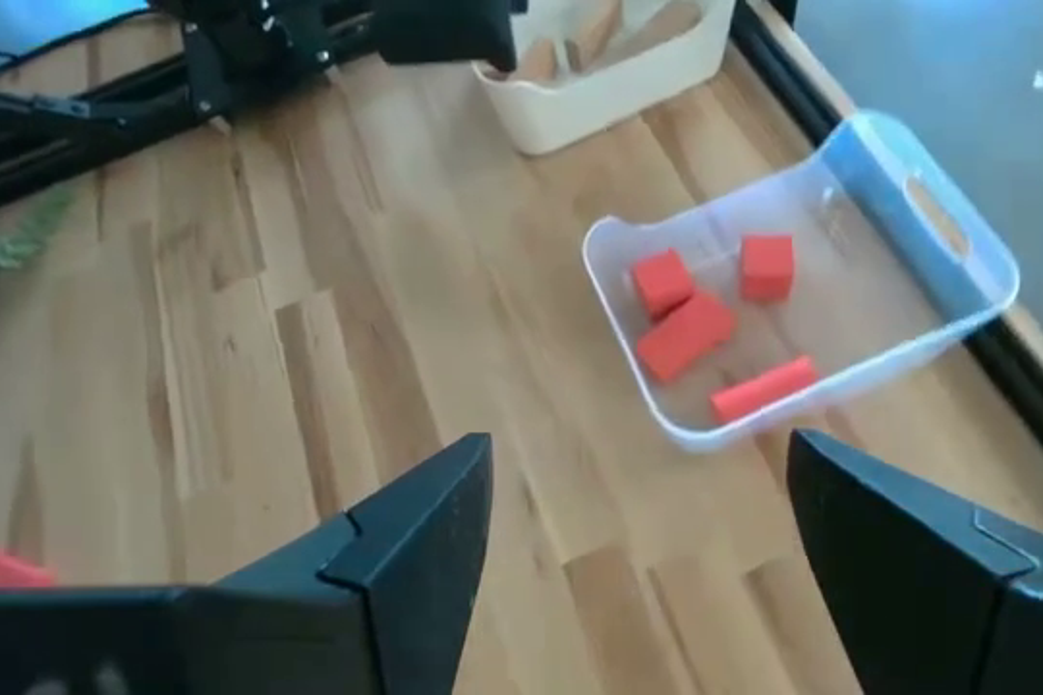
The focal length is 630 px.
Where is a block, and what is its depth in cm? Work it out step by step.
Position in the image: (698, 327)
Endpoints: (648, 368), (724, 306)
Apparent size = √((724 − 648)² + (368 − 306)²) = 98 px
True size ≈ 6.2 cm
Depth = focal length × true size ÷ apparent size = 630 × 6.2 ÷ 98 = 39.9 cm
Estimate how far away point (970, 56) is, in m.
1.567
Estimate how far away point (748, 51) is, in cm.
49.1
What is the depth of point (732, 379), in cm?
39.6
